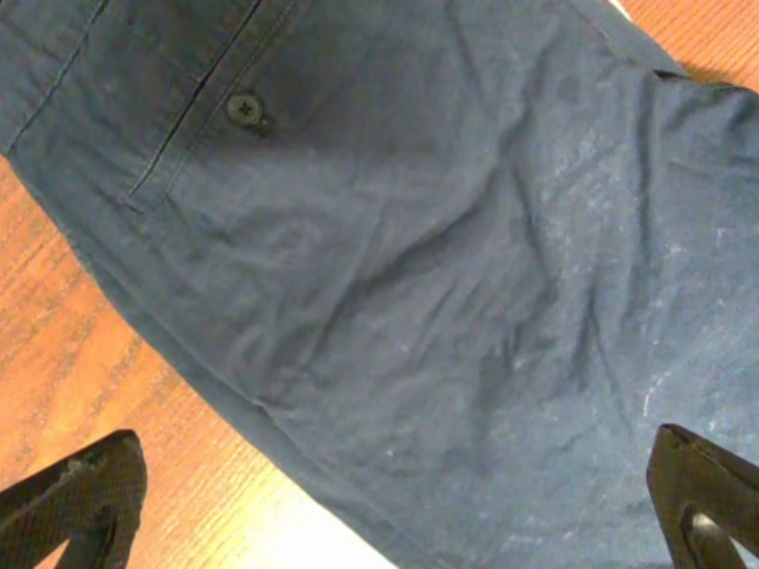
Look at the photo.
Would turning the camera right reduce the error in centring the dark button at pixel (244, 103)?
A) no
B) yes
A
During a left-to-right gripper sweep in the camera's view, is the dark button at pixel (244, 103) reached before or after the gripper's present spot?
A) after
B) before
B
